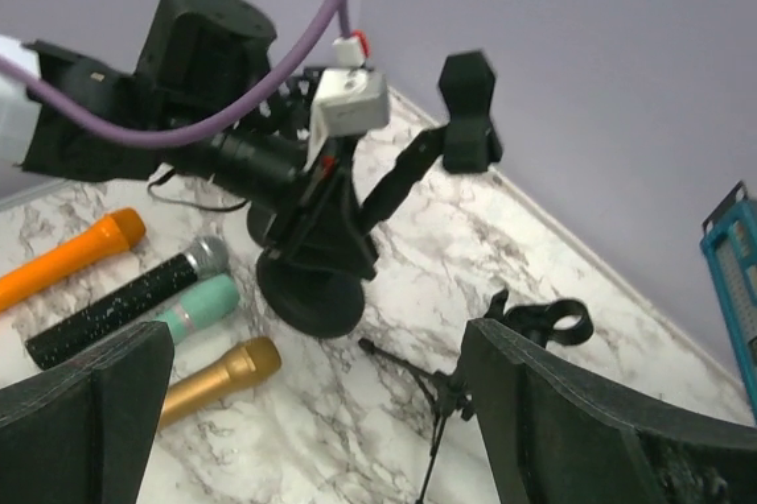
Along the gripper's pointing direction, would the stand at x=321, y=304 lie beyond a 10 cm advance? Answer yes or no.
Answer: yes
